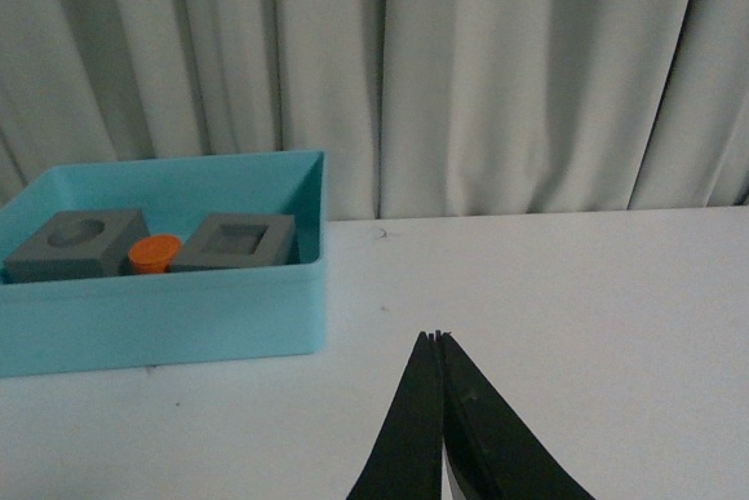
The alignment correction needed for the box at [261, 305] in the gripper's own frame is 4 in to the left and 8 in down.
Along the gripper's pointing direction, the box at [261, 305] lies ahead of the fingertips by 10 in.
